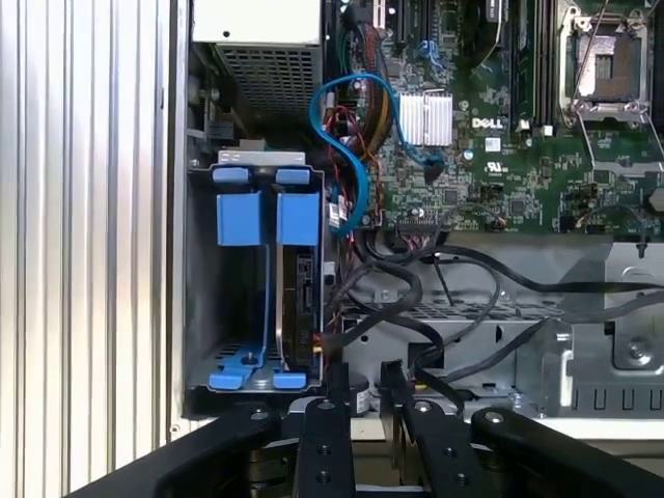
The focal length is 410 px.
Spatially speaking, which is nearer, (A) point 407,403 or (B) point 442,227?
(A) point 407,403

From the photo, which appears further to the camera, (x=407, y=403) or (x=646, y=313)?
(x=646, y=313)

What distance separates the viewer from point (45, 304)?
35.0cm

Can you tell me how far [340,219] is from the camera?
28.7 centimetres

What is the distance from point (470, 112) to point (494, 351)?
20.0 cm

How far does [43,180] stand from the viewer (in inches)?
13.80

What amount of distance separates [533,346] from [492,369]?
0.035 metres

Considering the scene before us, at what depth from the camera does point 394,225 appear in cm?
34.6

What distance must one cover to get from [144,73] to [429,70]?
0.246 metres

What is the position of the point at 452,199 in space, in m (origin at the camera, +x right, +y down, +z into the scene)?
(0.103, -0.046, 0.347)

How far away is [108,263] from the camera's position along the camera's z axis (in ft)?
1.162

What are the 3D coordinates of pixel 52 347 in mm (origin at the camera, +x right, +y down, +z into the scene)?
(-240, 80, 350)

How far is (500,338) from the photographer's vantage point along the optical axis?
27.0 centimetres

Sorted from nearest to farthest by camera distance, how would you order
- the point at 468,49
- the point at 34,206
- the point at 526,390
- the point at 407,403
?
the point at 407,403
the point at 526,390
the point at 468,49
the point at 34,206

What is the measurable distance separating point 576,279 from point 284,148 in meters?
0.248

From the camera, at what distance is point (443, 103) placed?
1.117ft

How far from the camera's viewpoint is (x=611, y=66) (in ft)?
1.147
